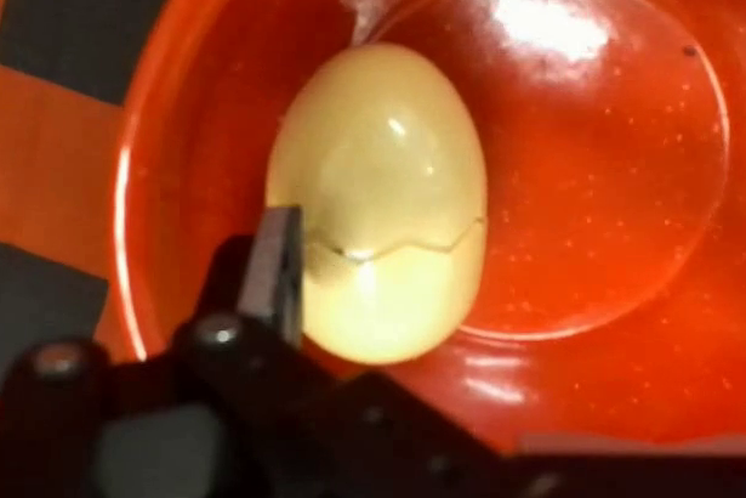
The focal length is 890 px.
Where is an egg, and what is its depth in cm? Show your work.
Location: (376, 164)
Edge pixels: (339, 54), (424, 351)
Span in the image = √((424 - 339)² + (351 - 54)²) = 309 px
Physical span ≈ 6.1 cm
Depth = focal length × physical span / span in the image = 890 × 6.1 / 309 = 17.6 cm
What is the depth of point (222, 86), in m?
0.162
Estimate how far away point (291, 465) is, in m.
0.095
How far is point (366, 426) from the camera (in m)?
0.091
